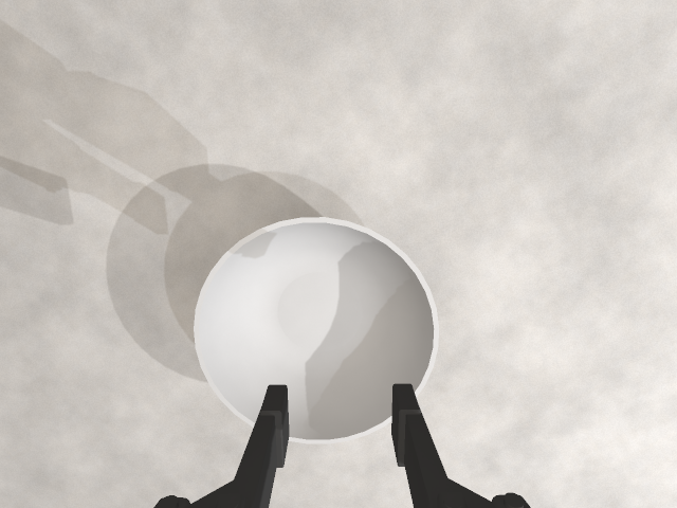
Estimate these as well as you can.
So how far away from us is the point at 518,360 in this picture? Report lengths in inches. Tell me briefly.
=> Maybe 11.0 in.
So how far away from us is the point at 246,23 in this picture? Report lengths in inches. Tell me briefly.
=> Maybe 9.1 in.
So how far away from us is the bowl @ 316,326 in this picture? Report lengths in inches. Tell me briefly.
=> Maybe 10.6 in.
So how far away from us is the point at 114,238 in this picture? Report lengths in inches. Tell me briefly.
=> Maybe 10.3 in.
